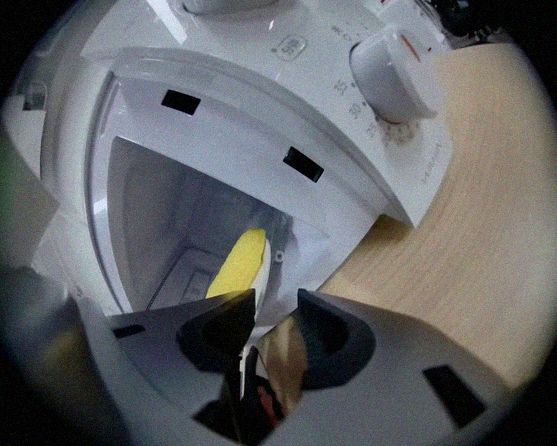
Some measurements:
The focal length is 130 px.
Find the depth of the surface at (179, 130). Estimated at 5.0 cm.
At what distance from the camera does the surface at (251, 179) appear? The surface at (251, 179) sits about 6.7 cm away.
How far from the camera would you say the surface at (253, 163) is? I'd estimate 6.4 cm.
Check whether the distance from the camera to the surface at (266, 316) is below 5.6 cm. no
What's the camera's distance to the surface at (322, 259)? I'd say 10.2 cm.
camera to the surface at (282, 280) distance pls 13.7 cm, roughly.
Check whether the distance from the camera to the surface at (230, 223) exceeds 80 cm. no
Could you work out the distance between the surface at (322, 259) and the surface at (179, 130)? Roughly 12.7 cm.
